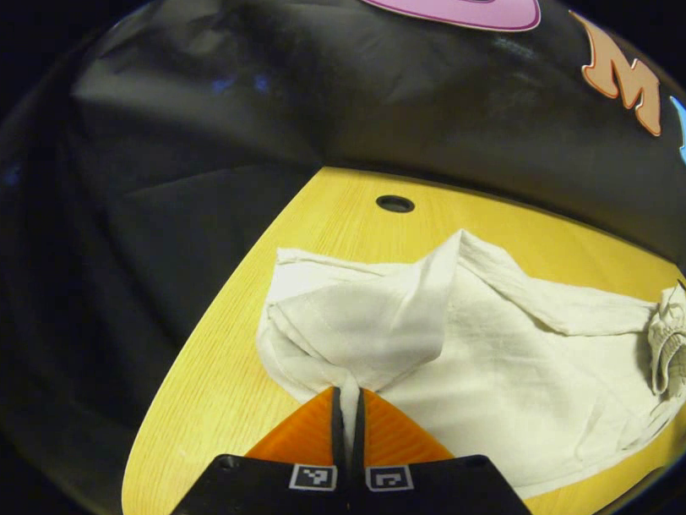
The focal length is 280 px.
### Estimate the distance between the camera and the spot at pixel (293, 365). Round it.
0.14 meters

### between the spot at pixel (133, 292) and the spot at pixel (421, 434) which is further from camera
the spot at pixel (133, 292)

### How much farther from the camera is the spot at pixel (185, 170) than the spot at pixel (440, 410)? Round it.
0.24 meters

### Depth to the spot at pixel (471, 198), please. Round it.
0.41 meters

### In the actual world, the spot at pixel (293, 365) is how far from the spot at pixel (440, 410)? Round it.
0.09 meters

